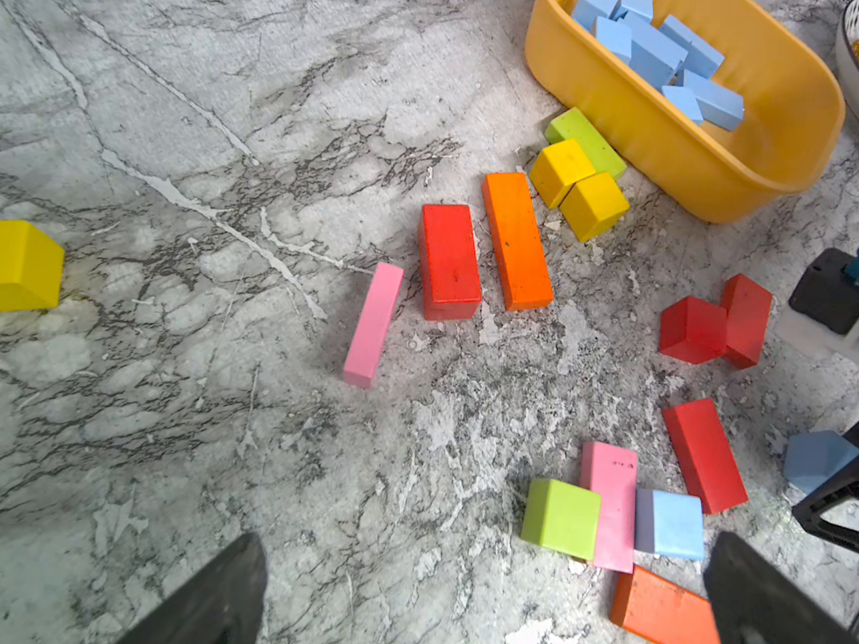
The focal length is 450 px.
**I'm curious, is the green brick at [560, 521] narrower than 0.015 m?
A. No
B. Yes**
A

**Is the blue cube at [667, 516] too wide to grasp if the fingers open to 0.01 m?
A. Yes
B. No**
A

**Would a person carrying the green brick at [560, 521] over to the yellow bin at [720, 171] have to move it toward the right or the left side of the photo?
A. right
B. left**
A

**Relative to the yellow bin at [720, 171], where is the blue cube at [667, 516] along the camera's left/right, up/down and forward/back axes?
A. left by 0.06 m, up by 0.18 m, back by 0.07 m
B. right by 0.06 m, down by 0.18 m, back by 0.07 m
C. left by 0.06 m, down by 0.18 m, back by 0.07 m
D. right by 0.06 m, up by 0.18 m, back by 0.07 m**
C

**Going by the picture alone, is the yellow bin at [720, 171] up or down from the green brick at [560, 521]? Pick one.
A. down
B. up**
B

